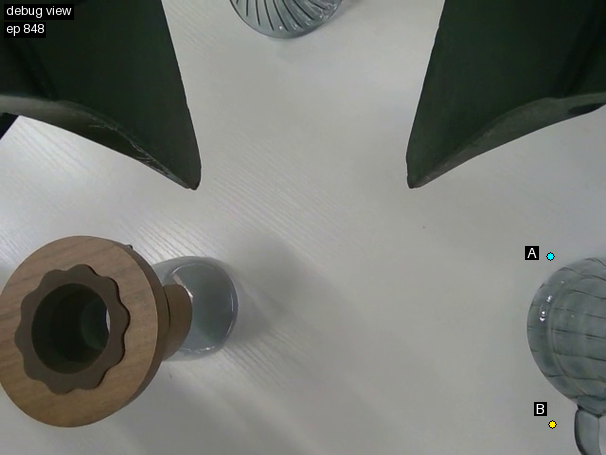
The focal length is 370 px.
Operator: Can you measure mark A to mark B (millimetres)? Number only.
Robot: 126
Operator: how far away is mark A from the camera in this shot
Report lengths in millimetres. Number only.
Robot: 290
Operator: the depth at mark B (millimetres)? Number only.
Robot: 273
